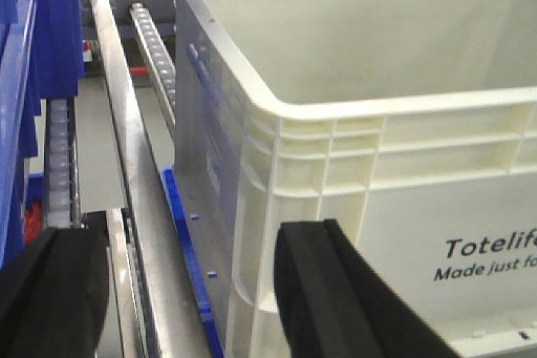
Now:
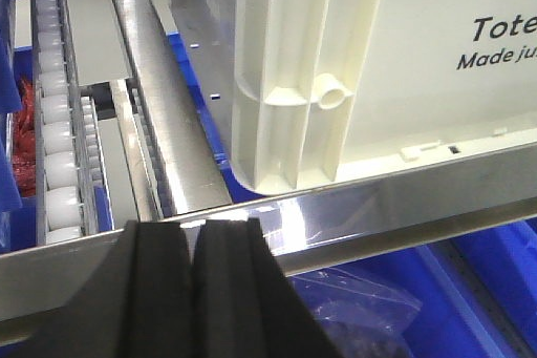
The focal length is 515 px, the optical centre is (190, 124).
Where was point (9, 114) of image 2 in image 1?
hidden
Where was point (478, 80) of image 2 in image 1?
[454, 289]
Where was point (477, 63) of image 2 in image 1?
[452, 275]
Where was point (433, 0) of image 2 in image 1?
[408, 226]
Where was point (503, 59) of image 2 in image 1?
[476, 272]
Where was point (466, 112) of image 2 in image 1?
[445, 316]
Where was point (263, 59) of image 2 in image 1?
[259, 270]
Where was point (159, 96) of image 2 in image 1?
[160, 271]
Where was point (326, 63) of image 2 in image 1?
hidden
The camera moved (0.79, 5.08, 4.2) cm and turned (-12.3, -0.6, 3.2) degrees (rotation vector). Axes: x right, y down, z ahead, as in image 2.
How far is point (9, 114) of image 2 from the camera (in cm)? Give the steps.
Same point in image 1: hidden, so can't triangulate
Estimated depth ≈ 43.0 cm
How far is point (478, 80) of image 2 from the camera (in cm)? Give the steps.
Same point in image 1: (454, 289)
Lens distortion: small
Without the rotation = (454, 289) rotated by (12.3, 0.6, -3.2) degrees = (455, 160)
Shift in y = 160 − 80 = 80 px
Pixels from centre = 160 − 124 = 36 px
Depth = (focal length × move down − pixels from centre × move ahead) ÷ shift = (515 × 5.08 − 36 × 4.2) ÷ 80 = (2616.2 − 151.2) ÷ 80 = 2465 ÷ 80 = 30.8 cm
